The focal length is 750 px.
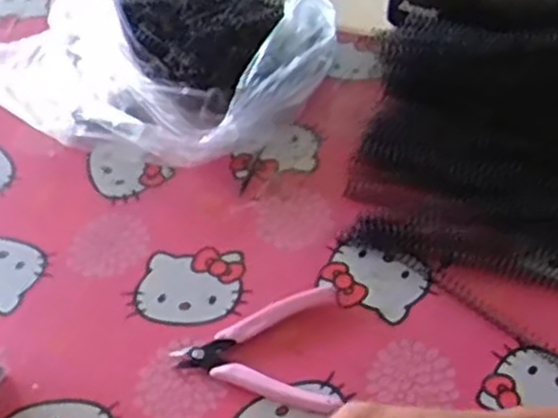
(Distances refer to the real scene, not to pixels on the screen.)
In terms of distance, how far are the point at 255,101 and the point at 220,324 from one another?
213mm

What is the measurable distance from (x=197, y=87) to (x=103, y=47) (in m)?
0.105

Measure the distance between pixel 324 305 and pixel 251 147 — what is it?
0.183m

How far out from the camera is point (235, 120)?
654mm

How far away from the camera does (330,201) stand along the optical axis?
2.088 feet

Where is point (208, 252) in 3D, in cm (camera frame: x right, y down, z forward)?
(-5.6, 3.5, 60.0)

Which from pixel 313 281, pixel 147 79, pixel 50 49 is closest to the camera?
pixel 313 281

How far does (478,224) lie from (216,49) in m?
0.285

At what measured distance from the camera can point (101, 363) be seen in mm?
537

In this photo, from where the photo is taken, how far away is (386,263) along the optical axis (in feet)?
1.915

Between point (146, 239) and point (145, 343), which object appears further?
point (146, 239)

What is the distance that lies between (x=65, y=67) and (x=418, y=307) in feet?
1.395

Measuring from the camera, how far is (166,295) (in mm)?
573

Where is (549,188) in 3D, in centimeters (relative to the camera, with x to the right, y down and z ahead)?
(22.4, -1.7, 61.0)

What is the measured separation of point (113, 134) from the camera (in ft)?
2.180

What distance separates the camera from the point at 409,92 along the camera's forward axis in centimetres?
65.9

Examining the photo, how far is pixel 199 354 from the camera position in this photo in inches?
20.80

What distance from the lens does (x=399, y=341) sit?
1.766ft

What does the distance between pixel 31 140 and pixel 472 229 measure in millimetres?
401

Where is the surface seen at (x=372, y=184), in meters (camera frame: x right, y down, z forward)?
(0.078, -0.020, 0.624)

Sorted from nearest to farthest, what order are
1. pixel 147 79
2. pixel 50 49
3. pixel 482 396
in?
pixel 482 396
pixel 147 79
pixel 50 49

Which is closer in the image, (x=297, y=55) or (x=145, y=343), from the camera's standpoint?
(x=145, y=343)

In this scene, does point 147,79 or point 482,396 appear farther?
point 147,79
